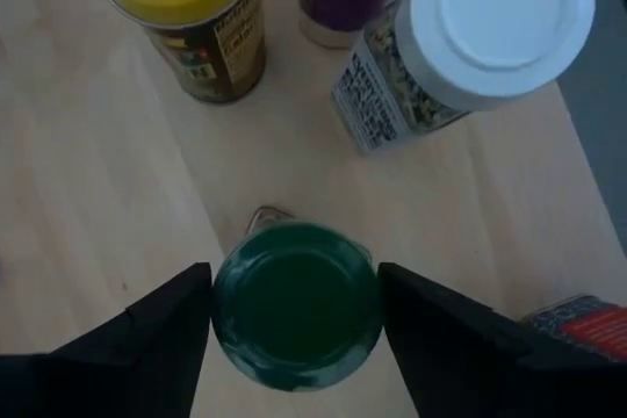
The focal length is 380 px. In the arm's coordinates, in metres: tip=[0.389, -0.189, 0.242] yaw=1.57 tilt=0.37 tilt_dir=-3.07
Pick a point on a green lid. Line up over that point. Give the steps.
Green lid: pixel (296, 295)
Where the gripper would land: (295, 274)
Offset right in the picture ≈ -0.001 m
Offset up in the picture ≈ -0.001 m
Picture right, in the arm's axes = (cos(yaw), sin(yaw)) = (cos(1.57), sin(1.57)) = (0.001, 1.000)
Picture up, in the arm's axes = (-sin(yaw), cos(yaw)) = (-1.000, 0.001)
Move = offset right × picture right + offset up × picture up = -0.001 × (0.001, 1.000) + (-0.001) × (-1.000, 0.001) = (0.001, -0.001) m
New position = tip + move = (0.389, -0.189) + (0.001, -0.001) = (0.390, -0.190) m
Distance to move = √(0.001² + (-0.001)²) = 0.001 m
Lined up already (within 0.02 m)? 0.001 < 0.02, so yes
